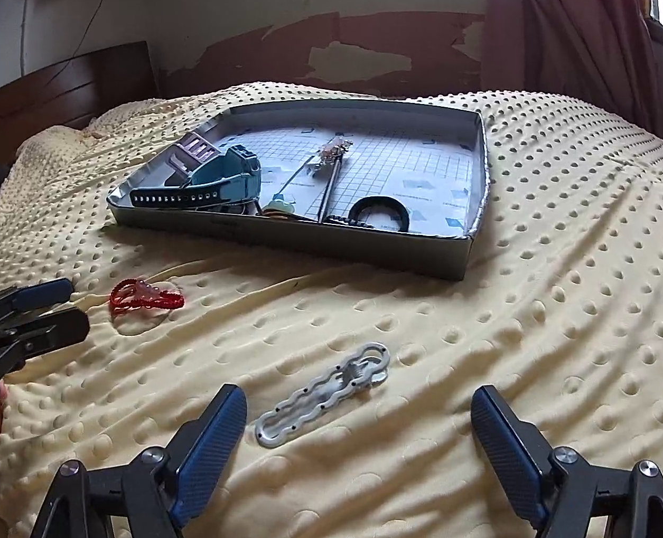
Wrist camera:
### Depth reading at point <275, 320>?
Roughly 15.9 cm.

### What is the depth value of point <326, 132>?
The camera is 36.7 cm from point <326, 132>.

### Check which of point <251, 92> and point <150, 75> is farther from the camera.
That would be point <150, 75>.

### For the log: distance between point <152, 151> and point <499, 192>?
Around 46.9 cm, point to point.

